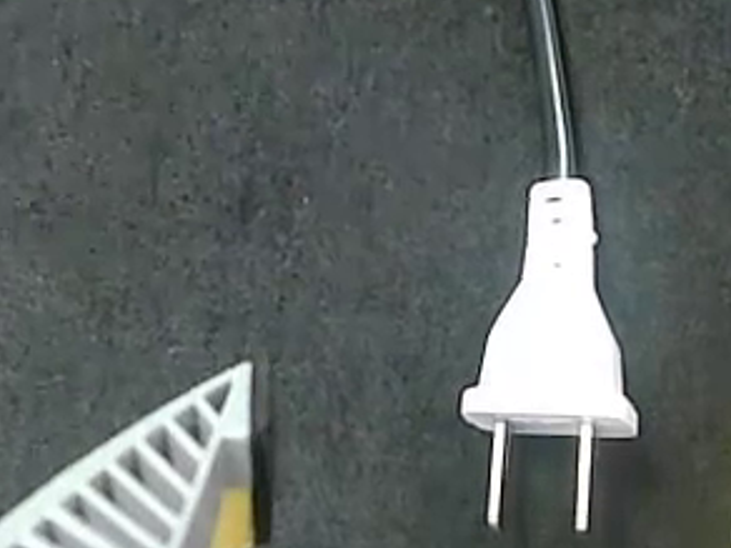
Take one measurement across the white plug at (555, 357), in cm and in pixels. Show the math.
Real size: about 2.0 cm
Edge pixels: (481, 373), (616, 345)
Size in pixels = sqrt((616 - 481)^2 + (373 - 345)^2) = 138 px
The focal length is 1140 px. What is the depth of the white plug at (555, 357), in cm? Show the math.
Depth = focal length * real size / size in pixels = 1140 * 2.0 / 138 = 16.5 cm
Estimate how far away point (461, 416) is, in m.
0.177
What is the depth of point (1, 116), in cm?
19.3
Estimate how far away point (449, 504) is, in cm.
17.5
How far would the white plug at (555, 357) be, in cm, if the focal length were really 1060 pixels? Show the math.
Depth = focal length * real size / size in pixels = 1060 * 2.0 / 138 = 15.4 cm
